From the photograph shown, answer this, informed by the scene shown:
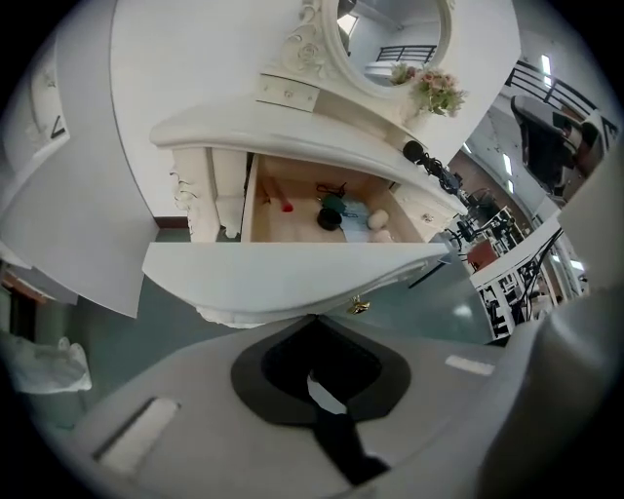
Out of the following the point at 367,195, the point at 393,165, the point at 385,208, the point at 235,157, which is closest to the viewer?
the point at 235,157

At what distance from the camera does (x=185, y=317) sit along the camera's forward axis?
62.3cm

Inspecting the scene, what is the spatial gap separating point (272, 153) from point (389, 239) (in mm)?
262

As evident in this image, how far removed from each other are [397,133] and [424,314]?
136.0 centimetres

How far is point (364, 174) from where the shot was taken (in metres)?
0.360

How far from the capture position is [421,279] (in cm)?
103.1

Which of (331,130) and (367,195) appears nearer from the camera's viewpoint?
(331,130)

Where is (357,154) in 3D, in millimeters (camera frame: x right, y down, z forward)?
(72, -156, 216)

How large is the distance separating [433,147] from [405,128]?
0.446 m

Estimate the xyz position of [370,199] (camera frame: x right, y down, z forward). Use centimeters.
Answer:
(15.0, -13.1, 36.9)

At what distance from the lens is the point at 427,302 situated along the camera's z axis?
111.7 centimetres

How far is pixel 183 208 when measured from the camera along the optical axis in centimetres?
23.1

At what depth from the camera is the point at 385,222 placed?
318mm

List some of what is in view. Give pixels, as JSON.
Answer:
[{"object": "small gold handle", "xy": [360, 305]}]

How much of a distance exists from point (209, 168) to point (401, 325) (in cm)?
132.8

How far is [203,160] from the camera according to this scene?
0.178 meters

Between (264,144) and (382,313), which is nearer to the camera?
(264,144)

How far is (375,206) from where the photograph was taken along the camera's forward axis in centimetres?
35.2
